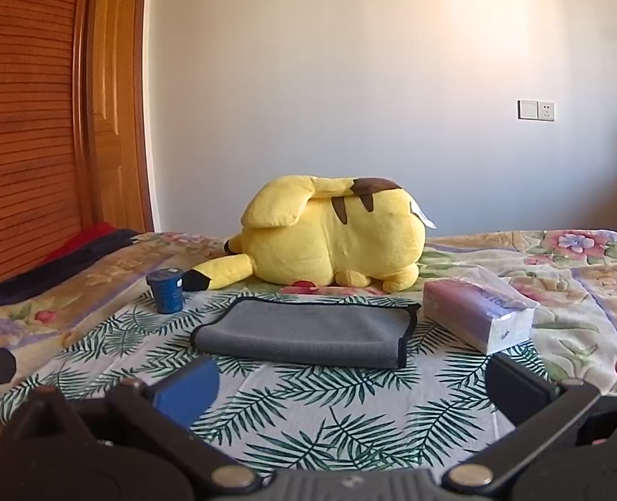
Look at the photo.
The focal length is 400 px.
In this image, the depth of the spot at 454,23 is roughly 1.50 meters.
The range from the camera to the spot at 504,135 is 1.57 meters.
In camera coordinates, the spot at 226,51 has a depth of 1.81 meters.
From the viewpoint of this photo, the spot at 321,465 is 0.32 meters away.
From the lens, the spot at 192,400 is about 0.11 meters away.
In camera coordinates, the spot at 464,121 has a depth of 1.61 meters.
